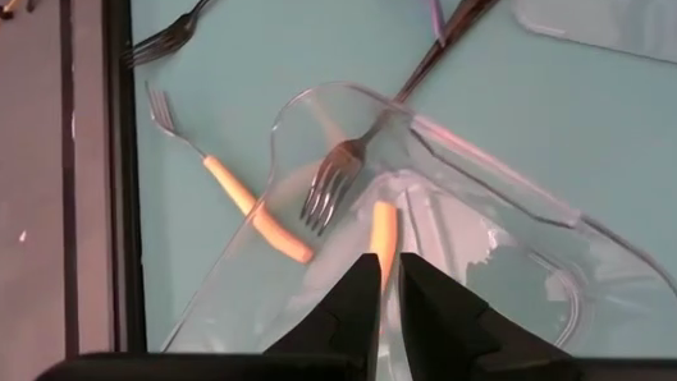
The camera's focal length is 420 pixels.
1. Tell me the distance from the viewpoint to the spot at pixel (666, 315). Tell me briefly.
Looks like 0.202 m.
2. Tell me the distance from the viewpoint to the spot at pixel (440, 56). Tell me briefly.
Looks like 0.268 m.
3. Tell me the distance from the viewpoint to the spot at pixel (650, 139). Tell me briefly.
Looks like 0.216 m.
